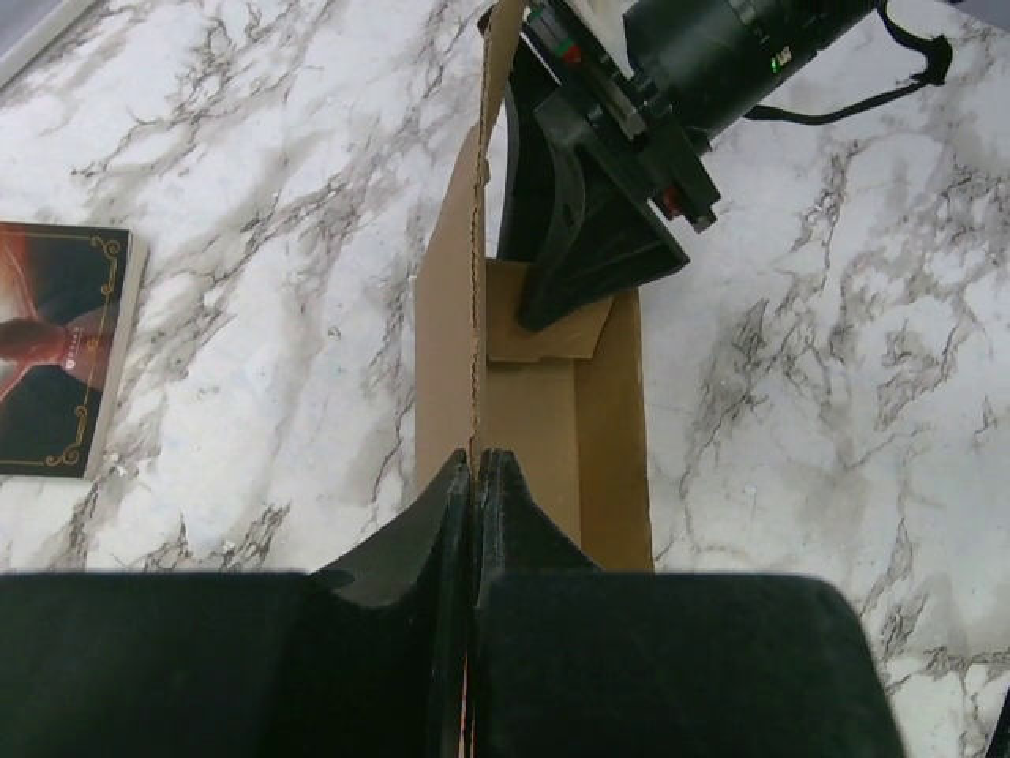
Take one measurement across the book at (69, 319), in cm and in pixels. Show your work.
Actual size ≈ 14.4 cm
Edges: (63, 475), (73, 227)
Apparent size = √((73 - 63)² + (475 - 227)²) = 248 px
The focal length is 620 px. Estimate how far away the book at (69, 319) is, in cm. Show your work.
Depth = focal length × actual size / apparent size = 620 × 14.4 / 248 = 36.0 cm
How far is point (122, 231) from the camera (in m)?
0.359
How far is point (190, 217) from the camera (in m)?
0.387
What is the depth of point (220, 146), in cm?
40.2
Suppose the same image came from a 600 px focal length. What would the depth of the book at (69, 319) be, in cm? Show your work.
Depth = focal length × actual size / apparent size = 600 × 14.4 / 248 = 34.8 cm
